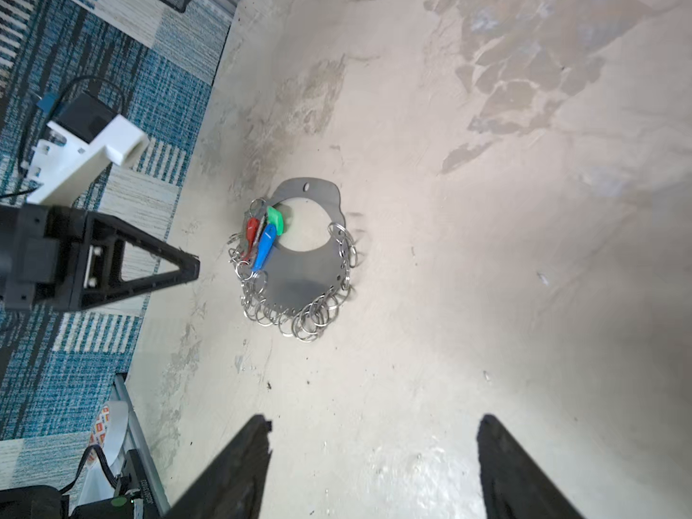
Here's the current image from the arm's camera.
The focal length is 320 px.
Q1. How far into the scene is pixel (479, 272), counting from the camera?
A1. 17.0 cm

Q2. Tell me the distance from the viewpoint to pixel (673, 87).
A2. 12.2 cm

Q3. What's the z-distance of pixel (550, 230) from the camera?
A3. 14.7 cm

